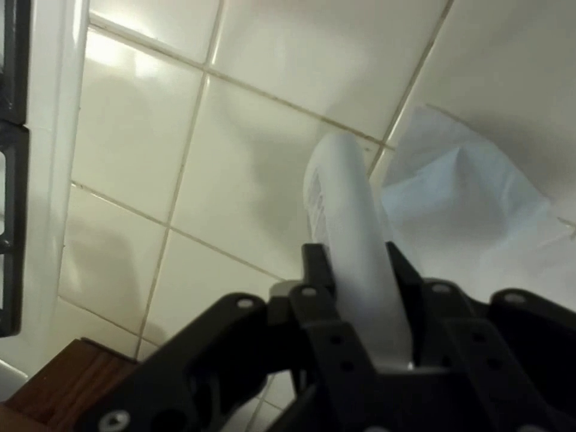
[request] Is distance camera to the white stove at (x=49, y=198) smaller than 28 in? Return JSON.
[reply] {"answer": true}
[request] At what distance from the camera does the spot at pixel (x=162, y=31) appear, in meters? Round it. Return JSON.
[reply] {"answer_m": 0.26}
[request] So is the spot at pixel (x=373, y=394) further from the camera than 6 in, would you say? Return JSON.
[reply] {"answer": false}
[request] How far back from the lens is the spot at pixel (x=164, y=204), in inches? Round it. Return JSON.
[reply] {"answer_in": 12}
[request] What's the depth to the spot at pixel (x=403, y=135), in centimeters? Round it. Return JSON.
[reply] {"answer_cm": 24}
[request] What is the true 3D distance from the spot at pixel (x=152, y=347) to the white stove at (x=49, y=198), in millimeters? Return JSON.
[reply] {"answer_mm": 147}
